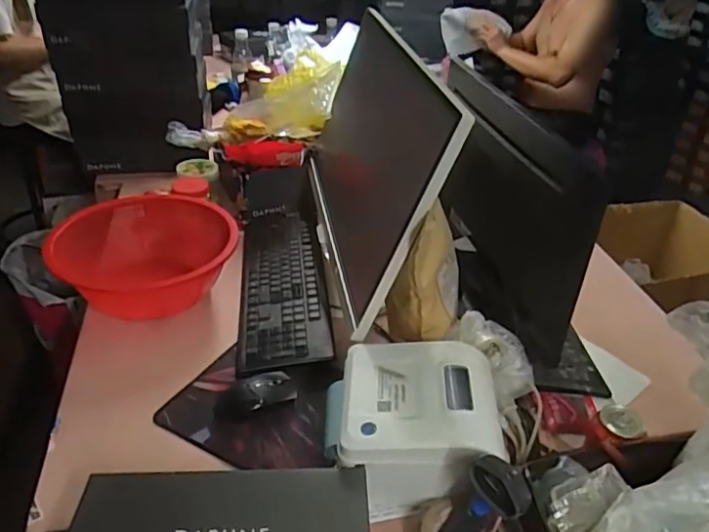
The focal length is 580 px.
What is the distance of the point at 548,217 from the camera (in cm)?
78.7

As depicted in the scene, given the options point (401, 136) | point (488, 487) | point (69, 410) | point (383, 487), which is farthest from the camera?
point (401, 136)

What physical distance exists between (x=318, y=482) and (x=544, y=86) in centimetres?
194.0

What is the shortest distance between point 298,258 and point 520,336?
41.9 cm

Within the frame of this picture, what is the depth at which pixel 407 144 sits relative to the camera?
1.152 m

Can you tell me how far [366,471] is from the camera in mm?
672

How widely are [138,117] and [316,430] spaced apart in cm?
78.7

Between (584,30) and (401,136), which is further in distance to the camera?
(584,30)

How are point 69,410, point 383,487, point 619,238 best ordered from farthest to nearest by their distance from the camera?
point 619,238
point 69,410
point 383,487

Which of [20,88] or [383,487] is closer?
[383,487]

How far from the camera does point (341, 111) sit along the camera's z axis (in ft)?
4.153

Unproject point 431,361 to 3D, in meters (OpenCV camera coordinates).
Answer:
(0.097, 0.120, 0.728)

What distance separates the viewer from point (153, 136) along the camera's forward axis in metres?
1.262

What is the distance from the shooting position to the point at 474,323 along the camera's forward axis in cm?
85.3

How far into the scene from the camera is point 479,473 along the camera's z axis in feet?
1.915

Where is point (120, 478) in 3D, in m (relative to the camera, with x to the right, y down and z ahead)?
(-0.251, 0.229, 0.633)

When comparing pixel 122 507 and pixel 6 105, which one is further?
pixel 6 105

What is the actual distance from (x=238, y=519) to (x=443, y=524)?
0.241 m

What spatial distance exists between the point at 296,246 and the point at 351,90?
0.367 metres

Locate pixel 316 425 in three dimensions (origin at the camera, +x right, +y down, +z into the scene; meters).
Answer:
(-0.052, 0.222, 0.812)

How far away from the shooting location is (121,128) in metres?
1.276

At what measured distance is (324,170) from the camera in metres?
1.211

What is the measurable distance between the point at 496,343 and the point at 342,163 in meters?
0.559
